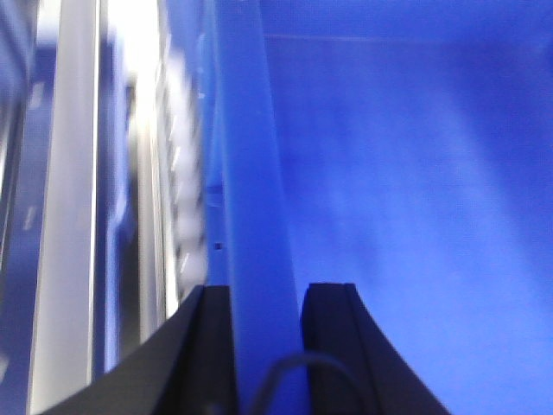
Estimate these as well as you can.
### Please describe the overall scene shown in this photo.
The photo is a blurred close-up of a large, bright blue container with a raised rim running down the middle of the view. Grey rails and rows of pale, wheel-like shapes lie to the left of the container. The black tips of a gripper are visible at the bottom, on either side of the rim.

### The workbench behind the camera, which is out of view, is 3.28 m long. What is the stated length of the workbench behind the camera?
The workbench is stated to be 3.28 m long.

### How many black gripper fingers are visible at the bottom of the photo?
Two fingers

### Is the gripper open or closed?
Partly open

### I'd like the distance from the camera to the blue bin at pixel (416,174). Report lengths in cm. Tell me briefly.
The z-distance from the camera to the blue bin at pixel (416,174) is 29.4 cm.

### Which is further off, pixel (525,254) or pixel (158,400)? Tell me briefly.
Of pixel (525,254) and pixel (158,400), the one with the larger depth is pixel (525,254).

